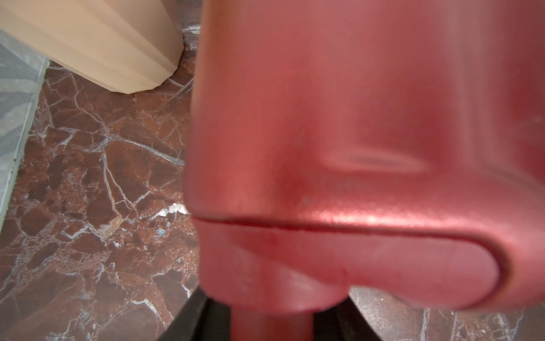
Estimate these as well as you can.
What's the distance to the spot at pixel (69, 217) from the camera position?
Approx. 0.25 m.
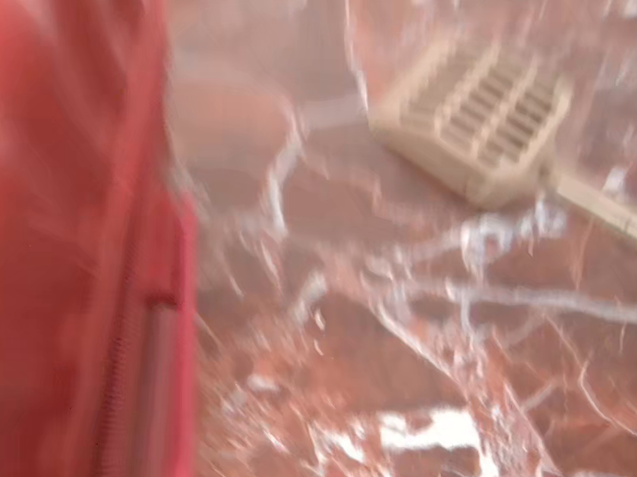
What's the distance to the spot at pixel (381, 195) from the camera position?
Approx. 0.35 m.
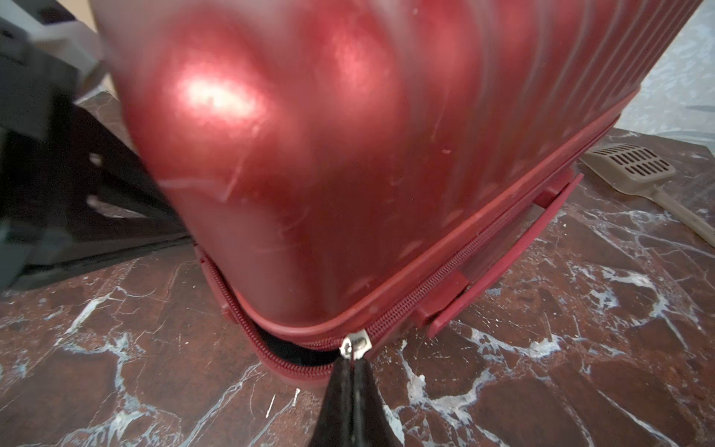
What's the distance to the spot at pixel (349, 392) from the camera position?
Approx. 0.08 m.
